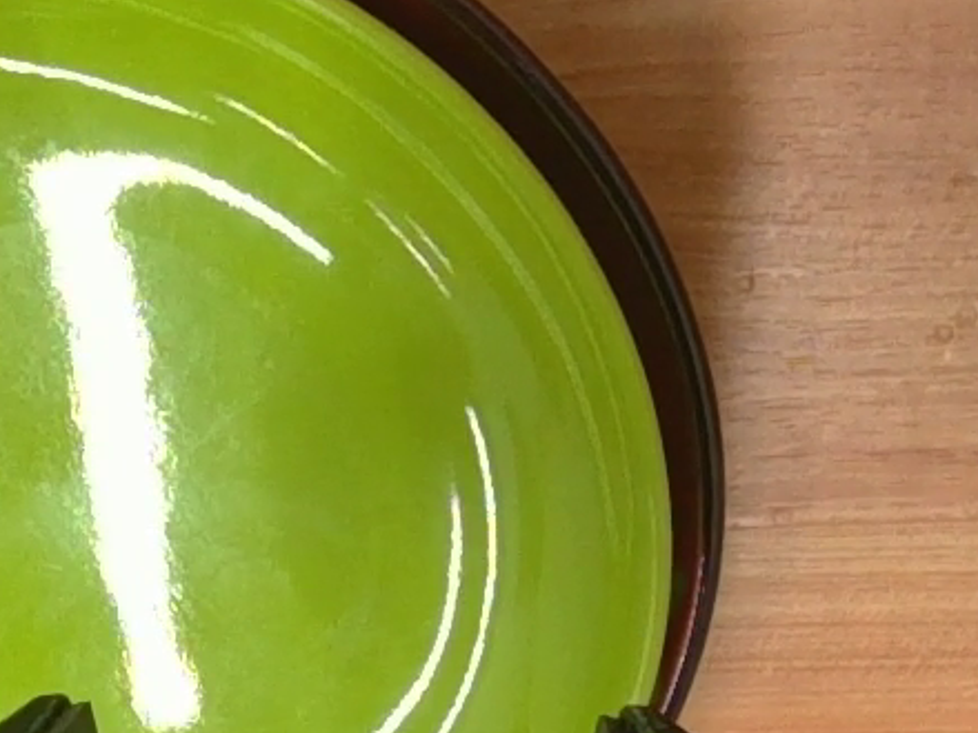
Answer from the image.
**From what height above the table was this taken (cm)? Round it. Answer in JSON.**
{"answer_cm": 18}

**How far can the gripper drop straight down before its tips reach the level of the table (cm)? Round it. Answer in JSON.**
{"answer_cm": 5}

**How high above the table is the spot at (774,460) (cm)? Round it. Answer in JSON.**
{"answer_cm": 0}

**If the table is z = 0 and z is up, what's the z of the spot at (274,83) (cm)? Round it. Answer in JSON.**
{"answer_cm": 2}

